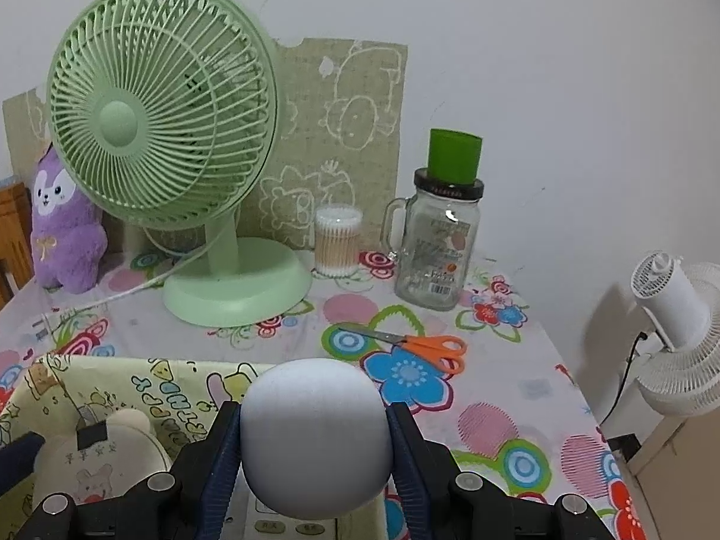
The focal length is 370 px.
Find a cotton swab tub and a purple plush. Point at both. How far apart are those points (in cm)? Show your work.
Cotton swab tub: pixel (336, 239), depth ~ 41.0 cm
Purple plush: pixel (65, 228), depth ~ 37.6 cm
Offset across the image ~ 34.1 cm
Depth offset = 41.0 - 37.6 = 3.4 cm
Distance = sqrt(offset across the image**2 + depth offset**2) = sqrt(34.1**2 + 3.4**2) = 34.3 cm
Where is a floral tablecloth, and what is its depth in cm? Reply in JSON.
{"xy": [513, 436], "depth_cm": 25.4}
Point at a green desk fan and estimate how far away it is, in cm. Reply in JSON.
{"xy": [175, 150], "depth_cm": 22.3}
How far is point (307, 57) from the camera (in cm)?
35.4
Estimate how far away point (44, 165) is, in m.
0.365
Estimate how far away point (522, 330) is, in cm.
36.1
